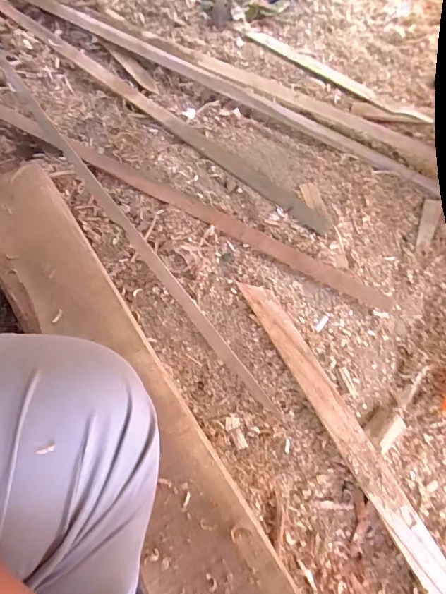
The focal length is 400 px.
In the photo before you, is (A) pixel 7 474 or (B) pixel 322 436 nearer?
(A) pixel 7 474

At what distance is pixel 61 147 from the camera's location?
24.52 inches

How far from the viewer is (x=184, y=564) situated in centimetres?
37.1

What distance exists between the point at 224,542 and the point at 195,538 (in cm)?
2.8

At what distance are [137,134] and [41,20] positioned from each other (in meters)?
0.331

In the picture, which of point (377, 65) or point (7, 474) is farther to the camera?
point (377, 65)

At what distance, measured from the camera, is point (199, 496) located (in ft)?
1.279

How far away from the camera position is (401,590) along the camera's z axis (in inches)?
16.49

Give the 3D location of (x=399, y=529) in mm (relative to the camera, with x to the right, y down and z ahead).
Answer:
(188, 249, 425)

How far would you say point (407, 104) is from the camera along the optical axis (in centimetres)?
64.1

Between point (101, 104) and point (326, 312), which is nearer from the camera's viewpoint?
point (326, 312)

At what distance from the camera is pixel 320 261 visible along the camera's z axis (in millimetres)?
552

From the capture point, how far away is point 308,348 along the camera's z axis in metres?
0.502

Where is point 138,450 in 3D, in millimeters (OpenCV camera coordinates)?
(-68, 123, 318)

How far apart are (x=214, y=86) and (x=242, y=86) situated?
4.8 cm

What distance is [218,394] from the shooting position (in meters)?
0.498

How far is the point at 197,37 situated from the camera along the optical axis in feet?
2.327

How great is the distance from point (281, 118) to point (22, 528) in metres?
0.627

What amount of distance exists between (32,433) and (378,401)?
392mm

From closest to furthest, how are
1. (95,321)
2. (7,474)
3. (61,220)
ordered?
(7,474), (95,321), (61,220)

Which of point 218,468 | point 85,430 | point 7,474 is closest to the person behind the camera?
point 7,474

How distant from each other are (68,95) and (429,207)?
24.10 inches

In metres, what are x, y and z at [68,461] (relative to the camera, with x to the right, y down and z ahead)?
(-0.108, 0.115, 0.279)
